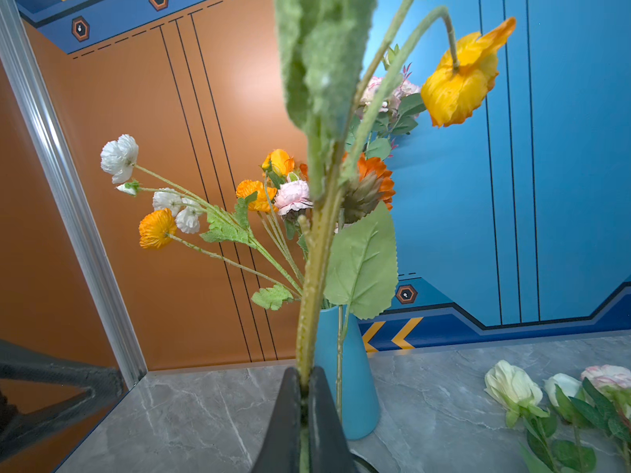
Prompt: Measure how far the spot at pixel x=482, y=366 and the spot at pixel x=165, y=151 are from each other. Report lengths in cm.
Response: ~78.5 cm

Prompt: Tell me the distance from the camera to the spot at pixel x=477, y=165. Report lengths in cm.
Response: The depth is 53.0 cm.

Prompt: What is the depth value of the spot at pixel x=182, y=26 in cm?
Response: Depth: 52.2 cm.

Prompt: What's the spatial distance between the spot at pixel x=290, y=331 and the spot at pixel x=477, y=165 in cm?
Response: My estimate is 54.0 cm.

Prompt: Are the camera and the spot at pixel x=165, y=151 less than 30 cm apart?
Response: no

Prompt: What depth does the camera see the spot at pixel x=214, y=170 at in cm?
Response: About 59.1 cm.

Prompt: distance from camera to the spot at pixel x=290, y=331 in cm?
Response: Roughly 67.3 cm from the viewpoint.

